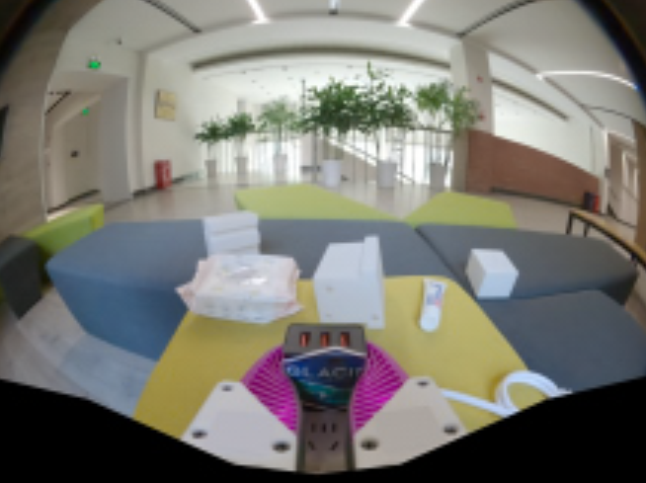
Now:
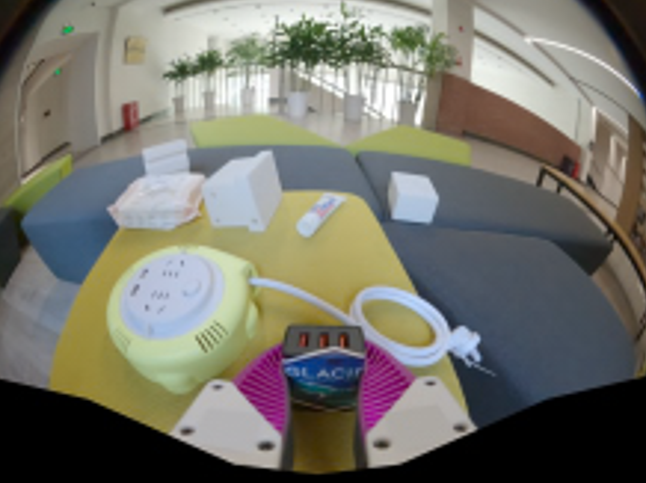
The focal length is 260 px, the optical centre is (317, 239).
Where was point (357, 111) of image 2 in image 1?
[389, 177]
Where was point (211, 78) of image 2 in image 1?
[243, 143]
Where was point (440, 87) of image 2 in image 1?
[467, 145]
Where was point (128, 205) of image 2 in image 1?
[208, 291]
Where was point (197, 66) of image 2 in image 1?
[229, 129]
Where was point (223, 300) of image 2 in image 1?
hidden
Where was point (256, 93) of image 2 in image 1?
[288, 160]
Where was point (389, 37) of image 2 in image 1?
[415, 97]
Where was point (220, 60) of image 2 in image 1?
[251, 125]
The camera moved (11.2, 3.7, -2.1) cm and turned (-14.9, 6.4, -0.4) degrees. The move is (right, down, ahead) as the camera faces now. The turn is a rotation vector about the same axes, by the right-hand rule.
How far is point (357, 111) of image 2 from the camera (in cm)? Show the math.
Same point in image 1: (389, 177)
Lens distortion: too large to triangulate
Depth ≈ 378.0 cm
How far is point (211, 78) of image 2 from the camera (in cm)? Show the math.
Same point in image 1: (243, 143)
Lens distortion: too large to triangulate
Depth ≈ 454.0 cm
